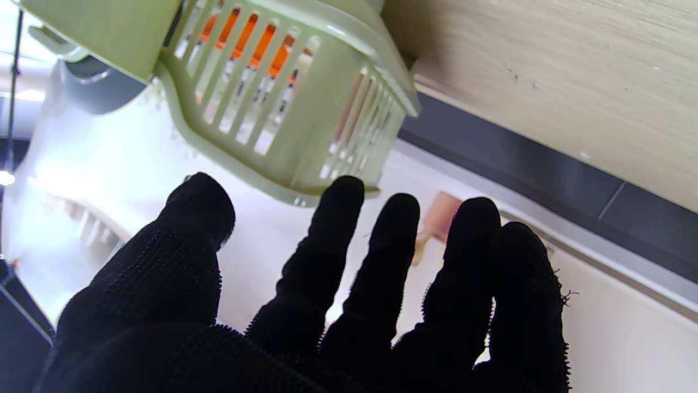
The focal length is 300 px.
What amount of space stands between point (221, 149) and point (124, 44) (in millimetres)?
108

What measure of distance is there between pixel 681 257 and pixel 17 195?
1766mm

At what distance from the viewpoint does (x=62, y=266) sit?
3.356ft

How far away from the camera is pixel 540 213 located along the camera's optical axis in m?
0.509

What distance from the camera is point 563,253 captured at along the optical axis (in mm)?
496

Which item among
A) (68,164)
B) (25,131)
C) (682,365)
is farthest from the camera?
(25,131)

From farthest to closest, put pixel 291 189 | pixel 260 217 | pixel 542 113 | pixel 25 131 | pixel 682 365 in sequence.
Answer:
pixel 25 131 > pixel 260 217 > pixel 682 365 > pixel 542 113 > pixel 291 189

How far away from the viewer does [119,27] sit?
8.91 inches

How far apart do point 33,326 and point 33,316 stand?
2.78 inches

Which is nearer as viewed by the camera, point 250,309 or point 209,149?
point 209,149

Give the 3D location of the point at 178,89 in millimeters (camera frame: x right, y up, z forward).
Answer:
(-140, 98, 258)

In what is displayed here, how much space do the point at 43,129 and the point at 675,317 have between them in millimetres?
1645

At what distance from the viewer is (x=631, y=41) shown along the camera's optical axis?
6.84 inches

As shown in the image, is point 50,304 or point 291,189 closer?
point 291,189

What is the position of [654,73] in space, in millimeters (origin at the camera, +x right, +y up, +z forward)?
(205, 84, 190)

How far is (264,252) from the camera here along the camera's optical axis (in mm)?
769

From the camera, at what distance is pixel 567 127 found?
0.355 m

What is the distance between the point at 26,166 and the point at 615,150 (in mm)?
1569

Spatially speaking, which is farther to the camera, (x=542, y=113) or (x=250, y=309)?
(x=250, y=309)

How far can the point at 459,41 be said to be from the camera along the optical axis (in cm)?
28.3

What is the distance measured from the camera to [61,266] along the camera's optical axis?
40.27 inches

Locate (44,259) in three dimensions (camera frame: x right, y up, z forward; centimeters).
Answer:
(-105.0, -20.2, 104.4)

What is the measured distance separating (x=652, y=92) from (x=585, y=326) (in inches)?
16.83
